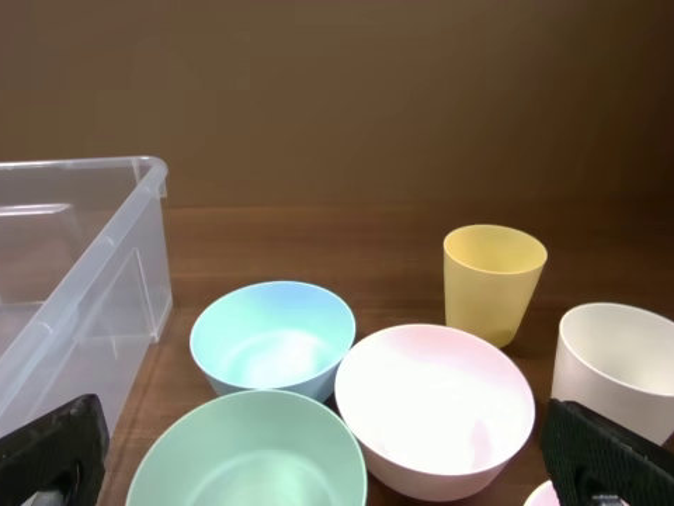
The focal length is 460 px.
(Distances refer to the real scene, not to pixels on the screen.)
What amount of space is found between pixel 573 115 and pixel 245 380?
0.52 meters

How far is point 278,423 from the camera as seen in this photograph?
279 mm

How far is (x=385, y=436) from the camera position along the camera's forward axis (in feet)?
0.99

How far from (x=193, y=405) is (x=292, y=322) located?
103 millimetres

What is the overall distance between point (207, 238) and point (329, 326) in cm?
25.4

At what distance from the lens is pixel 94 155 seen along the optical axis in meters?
0.58

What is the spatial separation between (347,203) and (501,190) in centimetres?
21.5

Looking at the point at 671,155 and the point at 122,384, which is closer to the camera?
the point at 122,384

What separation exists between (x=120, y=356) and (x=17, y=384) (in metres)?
0.14

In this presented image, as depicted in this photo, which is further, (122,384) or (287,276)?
(287,276)

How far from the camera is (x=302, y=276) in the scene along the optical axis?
482 mm

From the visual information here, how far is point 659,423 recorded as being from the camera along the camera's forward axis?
9.54 inches

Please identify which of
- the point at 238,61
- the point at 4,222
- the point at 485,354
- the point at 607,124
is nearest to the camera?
the point at 485,354

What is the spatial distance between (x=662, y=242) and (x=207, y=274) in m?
0.53

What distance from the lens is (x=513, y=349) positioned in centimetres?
38.1

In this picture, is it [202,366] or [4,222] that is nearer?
[202,366]

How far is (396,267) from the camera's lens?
0.49m

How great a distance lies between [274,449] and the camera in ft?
0.95

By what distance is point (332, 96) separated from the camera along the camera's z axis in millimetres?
556

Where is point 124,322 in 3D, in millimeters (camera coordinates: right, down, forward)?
(-147, 48, 314)

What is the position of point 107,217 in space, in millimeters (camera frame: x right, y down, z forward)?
(-216, -34, 426)

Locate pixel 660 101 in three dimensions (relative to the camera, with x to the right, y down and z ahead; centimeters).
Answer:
(41.4, -19.3, 57.7)

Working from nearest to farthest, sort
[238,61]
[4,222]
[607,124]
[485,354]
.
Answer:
[485,354], [4,222], [238,61], [607,124]
